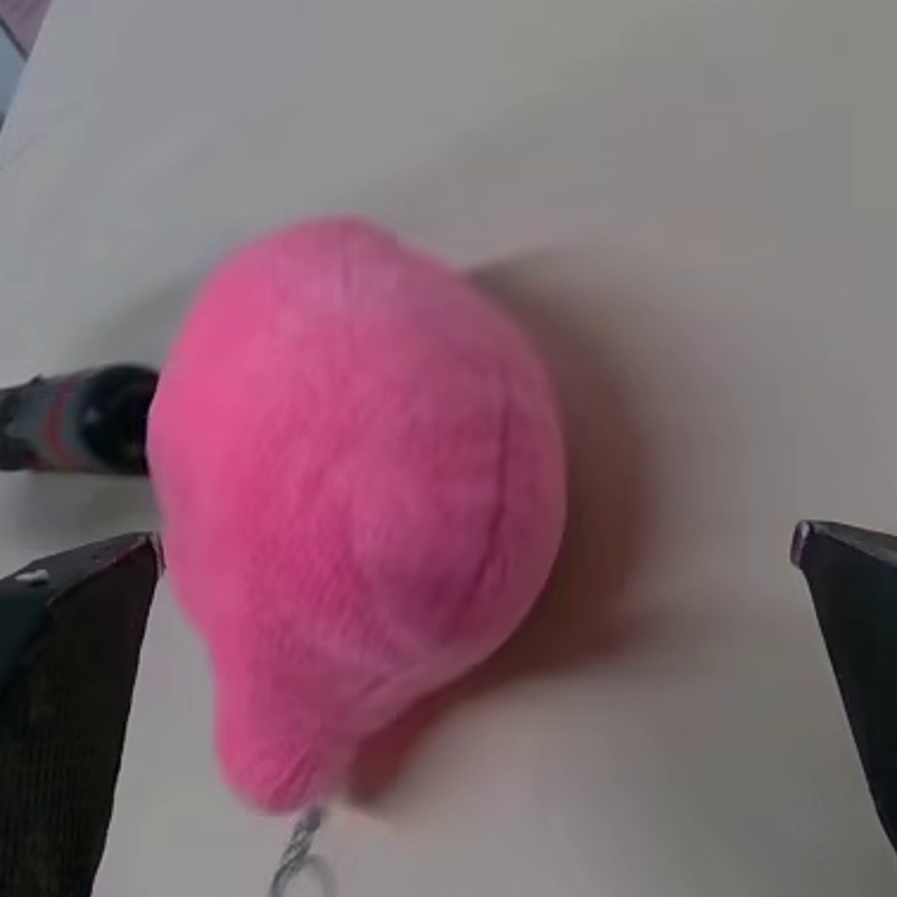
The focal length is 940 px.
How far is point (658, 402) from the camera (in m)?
0.133
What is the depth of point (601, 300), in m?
0.149
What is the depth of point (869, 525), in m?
0.105
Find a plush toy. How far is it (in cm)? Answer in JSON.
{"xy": [357, 452], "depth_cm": 12.0}
